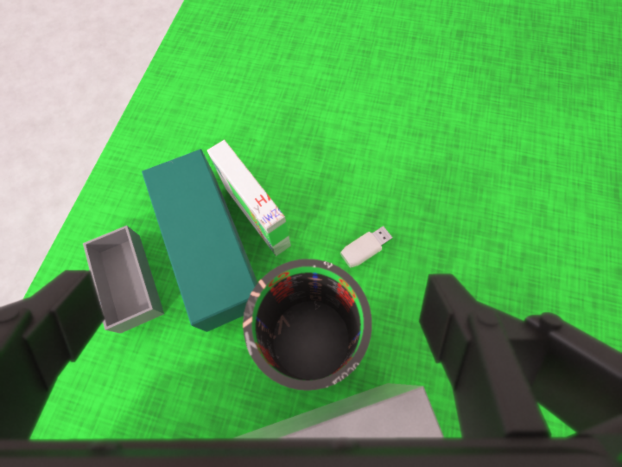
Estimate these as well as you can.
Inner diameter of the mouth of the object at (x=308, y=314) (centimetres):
5.3
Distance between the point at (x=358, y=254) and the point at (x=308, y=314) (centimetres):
5.9
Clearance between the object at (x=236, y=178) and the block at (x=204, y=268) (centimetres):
0.4
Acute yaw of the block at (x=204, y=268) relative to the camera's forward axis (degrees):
21
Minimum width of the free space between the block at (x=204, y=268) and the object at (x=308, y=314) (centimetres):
1.1
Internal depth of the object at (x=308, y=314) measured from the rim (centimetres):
9.1
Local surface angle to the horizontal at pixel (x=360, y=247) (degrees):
0
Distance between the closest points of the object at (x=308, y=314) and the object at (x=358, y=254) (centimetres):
3.0
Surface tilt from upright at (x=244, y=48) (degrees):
90
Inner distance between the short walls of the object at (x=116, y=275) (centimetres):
6.6
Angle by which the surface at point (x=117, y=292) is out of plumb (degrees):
90
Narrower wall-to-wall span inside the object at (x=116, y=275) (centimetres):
3.0
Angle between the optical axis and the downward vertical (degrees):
21
